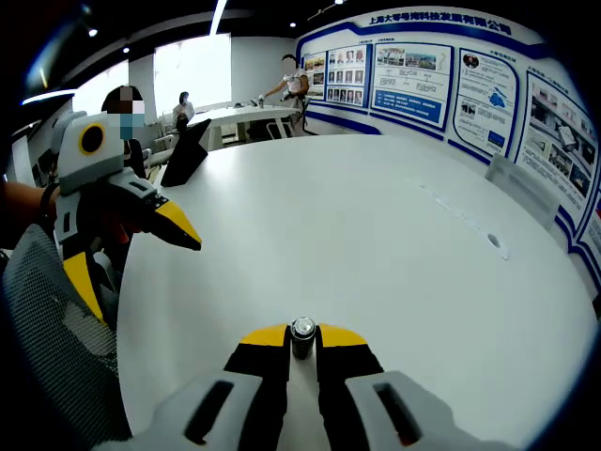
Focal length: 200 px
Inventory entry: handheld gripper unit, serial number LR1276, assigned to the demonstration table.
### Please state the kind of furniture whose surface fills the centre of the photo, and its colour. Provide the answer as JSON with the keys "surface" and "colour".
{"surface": "table", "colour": "white"}

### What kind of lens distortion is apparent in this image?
Wide-angle fisheye distortion

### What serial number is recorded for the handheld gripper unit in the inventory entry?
LR1276

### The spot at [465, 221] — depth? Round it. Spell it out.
twelve inches

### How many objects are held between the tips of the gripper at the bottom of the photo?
One object

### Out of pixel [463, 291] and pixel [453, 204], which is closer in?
pixel [463, 291]

